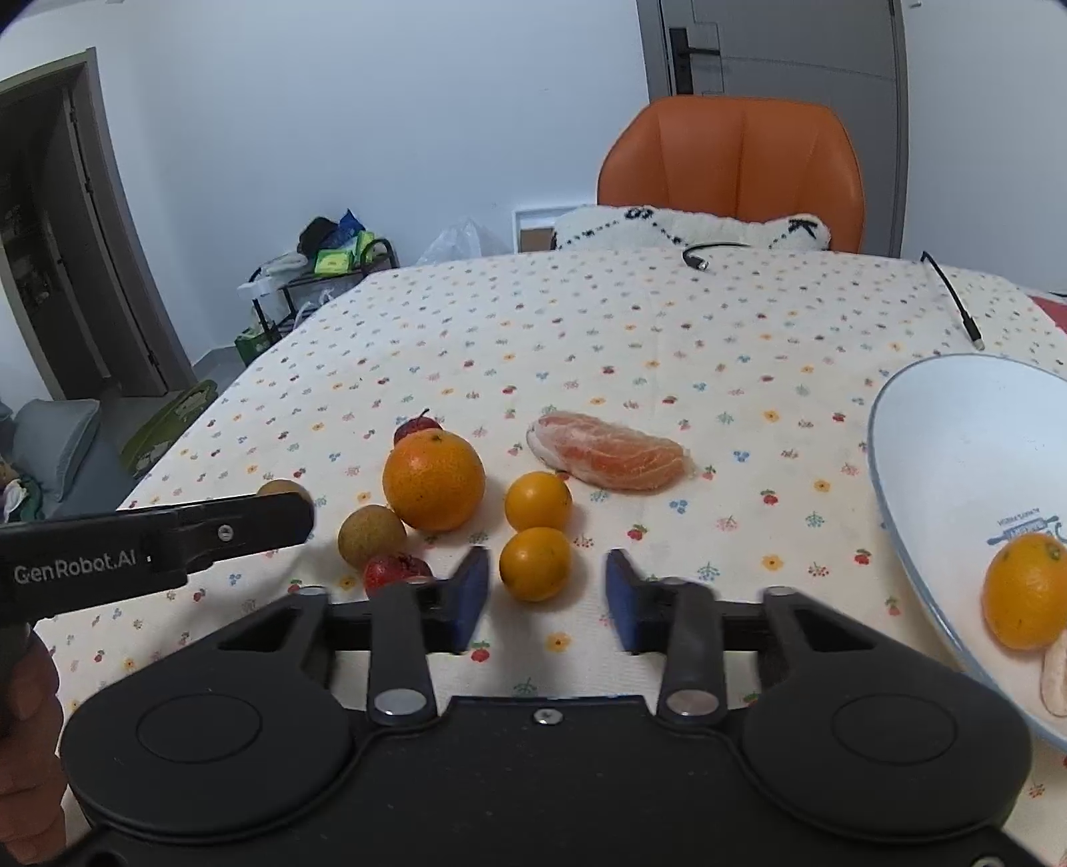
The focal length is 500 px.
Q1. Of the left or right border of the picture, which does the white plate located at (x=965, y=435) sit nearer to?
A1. right

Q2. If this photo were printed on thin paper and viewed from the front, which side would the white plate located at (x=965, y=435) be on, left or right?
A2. right

